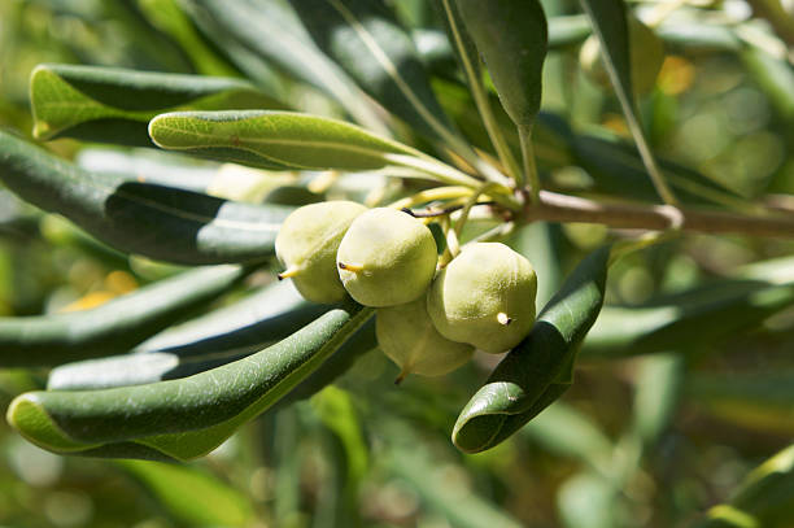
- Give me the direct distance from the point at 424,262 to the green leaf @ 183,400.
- 34 millimetres
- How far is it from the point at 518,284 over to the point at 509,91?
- 27 millimetres
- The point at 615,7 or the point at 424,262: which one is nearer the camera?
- the point at 424,262
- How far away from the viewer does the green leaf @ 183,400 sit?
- 142 millimetres
